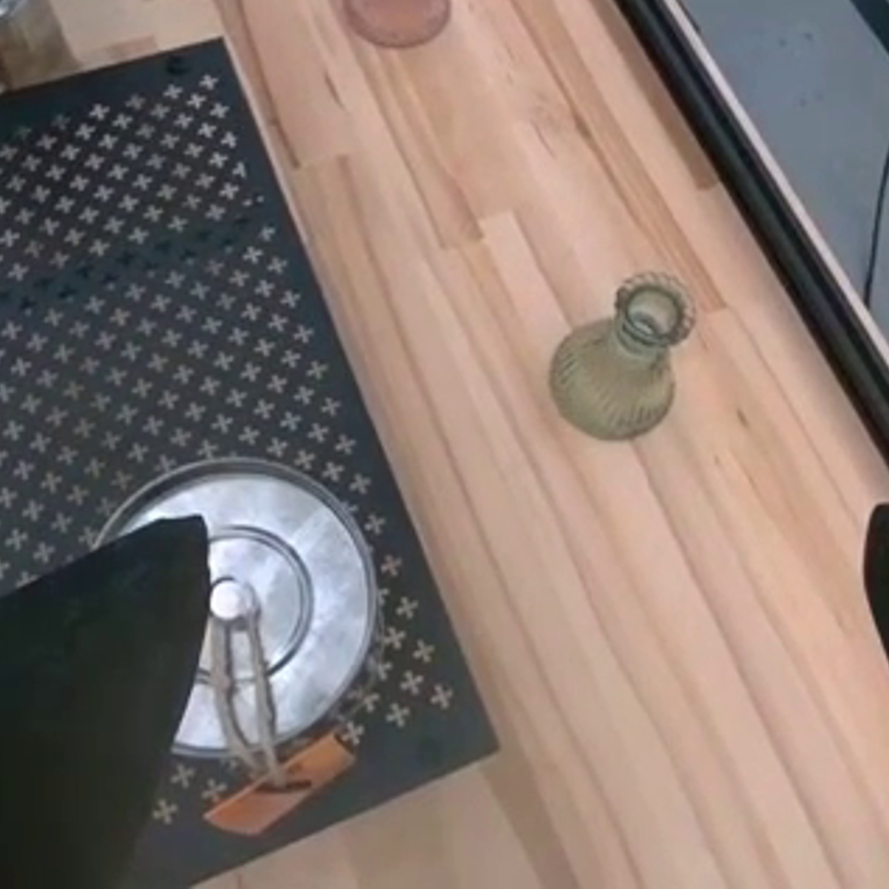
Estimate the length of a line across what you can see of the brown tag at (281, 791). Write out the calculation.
Physical size ≈ 3.8 cm
Endpoints: (223, 829), (346, 750)
Size in the image = √((346 − 223)² + (829 − 750)²) = 146 px
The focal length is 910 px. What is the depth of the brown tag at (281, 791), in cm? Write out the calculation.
Depth = focal length × physical size ÷ size in the image = 910 × 3.8 ÷ 146 = 23.7 cm
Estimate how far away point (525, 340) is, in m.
0.514
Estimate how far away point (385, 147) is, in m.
0.554
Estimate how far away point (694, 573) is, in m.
0.473
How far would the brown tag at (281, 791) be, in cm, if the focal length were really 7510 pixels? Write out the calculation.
Depth = focal length × physical size ÷ size in the image = 7510 × 3.8 ÷ 146 = 195.5 cm
